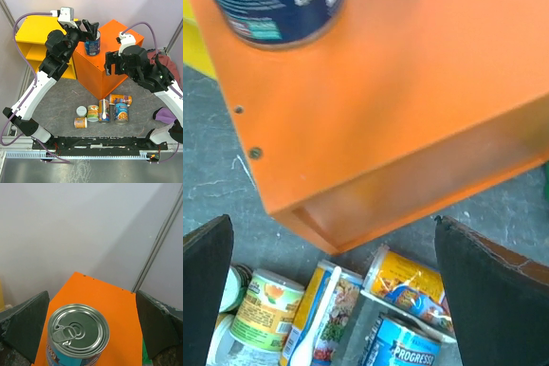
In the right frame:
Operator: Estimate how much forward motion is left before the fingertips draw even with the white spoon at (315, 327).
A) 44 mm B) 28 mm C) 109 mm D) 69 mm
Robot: D)
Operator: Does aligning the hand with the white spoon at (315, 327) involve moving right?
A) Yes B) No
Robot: B)
